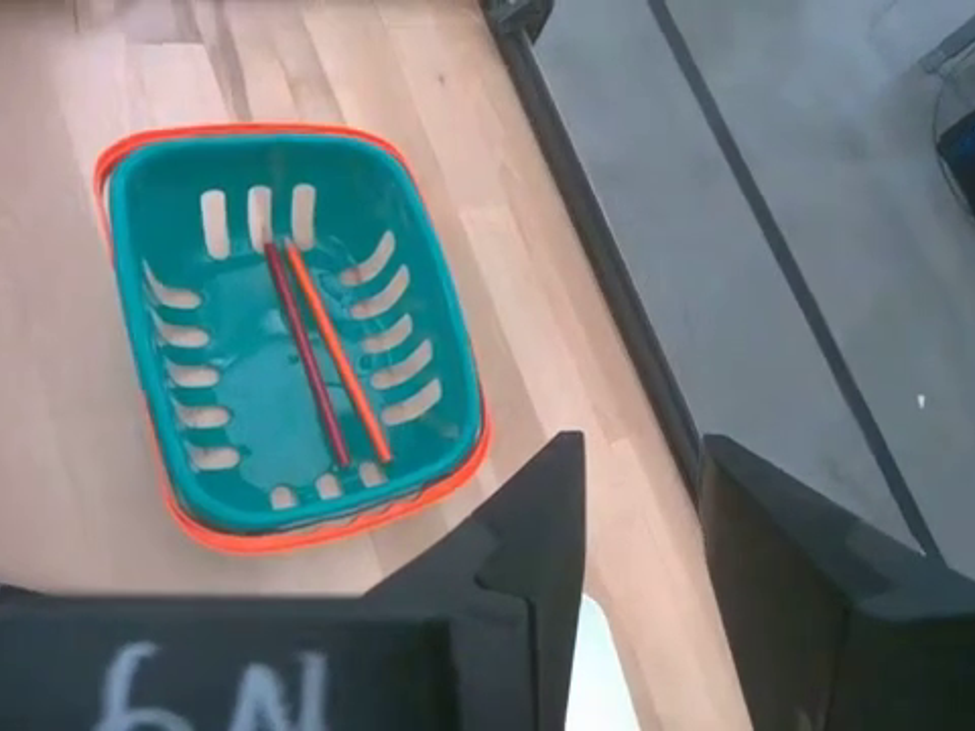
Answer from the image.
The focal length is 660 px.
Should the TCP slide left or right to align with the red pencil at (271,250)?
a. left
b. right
a
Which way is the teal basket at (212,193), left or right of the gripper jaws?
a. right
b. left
b
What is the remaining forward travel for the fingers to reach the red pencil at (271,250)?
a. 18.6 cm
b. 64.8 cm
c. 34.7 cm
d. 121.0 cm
c
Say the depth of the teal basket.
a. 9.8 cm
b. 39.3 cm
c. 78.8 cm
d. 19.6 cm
b
